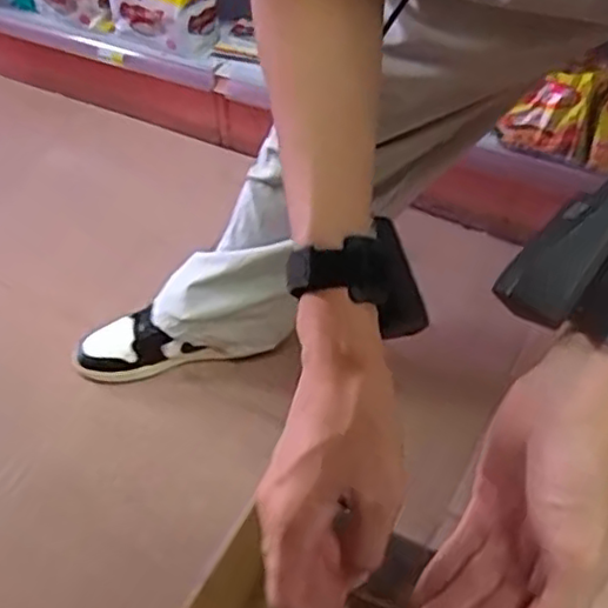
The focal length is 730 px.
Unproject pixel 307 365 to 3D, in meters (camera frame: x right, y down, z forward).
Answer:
(0.002, 0.033, 0.397)

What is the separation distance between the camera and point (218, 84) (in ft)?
3.943

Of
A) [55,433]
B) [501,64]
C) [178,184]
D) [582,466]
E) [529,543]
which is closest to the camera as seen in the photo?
[582,466]

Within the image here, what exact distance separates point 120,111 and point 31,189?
24.5cm

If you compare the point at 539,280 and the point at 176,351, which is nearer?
the point at 539,280

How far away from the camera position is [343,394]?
37.1cm

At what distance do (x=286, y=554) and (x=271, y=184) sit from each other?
0.531m

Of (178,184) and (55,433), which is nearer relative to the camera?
(55,433)

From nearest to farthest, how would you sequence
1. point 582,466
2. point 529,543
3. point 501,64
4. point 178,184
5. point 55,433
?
point 582,466
point 529,543
point 501,64
point 55,433
point 178,184

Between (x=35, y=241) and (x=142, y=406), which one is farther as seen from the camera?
(x=35, y=241)

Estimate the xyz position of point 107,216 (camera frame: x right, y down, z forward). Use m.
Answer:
(-0.373, -0.165, 1.362)

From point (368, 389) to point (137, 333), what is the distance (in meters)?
0.658

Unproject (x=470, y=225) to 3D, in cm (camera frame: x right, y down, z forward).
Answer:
(26.4, -12.6, 117.8)

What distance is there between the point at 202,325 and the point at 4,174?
730 mm

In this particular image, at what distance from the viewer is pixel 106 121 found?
4.656ft

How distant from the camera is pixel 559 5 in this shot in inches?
21.91

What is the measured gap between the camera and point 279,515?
0.373m

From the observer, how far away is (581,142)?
3.246 ft

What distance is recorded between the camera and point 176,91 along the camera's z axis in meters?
1.383

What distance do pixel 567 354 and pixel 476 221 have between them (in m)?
0.815

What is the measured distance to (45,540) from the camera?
866 millimetres

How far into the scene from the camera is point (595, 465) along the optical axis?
355mm

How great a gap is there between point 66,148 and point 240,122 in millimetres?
394
